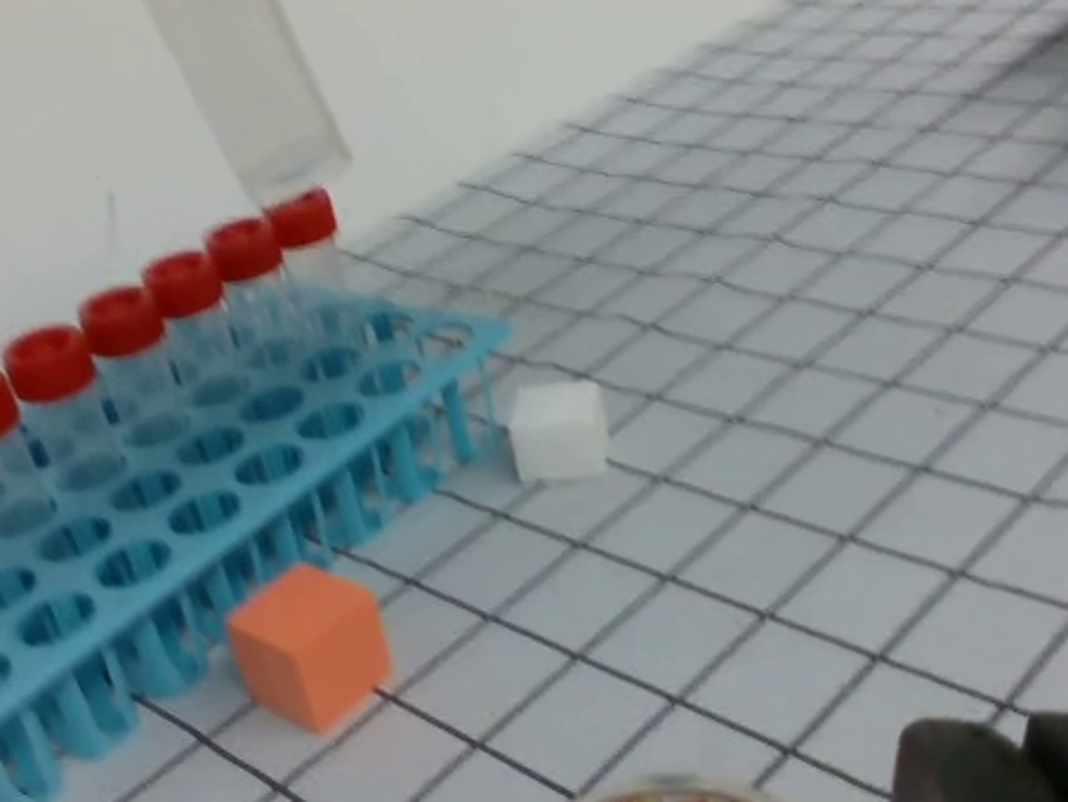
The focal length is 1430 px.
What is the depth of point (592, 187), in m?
0.85
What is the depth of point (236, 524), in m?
0.48
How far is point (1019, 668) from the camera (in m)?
0.43
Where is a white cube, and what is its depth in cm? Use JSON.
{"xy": [559, 437], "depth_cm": 55.5}
